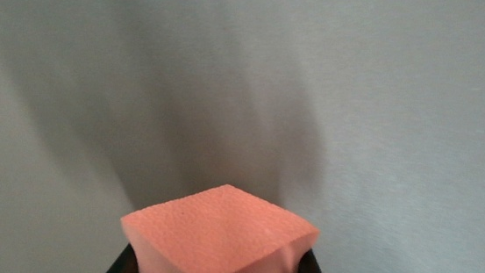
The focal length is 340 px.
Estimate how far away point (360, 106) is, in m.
0.16
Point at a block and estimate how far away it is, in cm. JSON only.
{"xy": [219, 251], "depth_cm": 12.0}
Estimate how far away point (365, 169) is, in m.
0.17
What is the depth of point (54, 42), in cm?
17.2
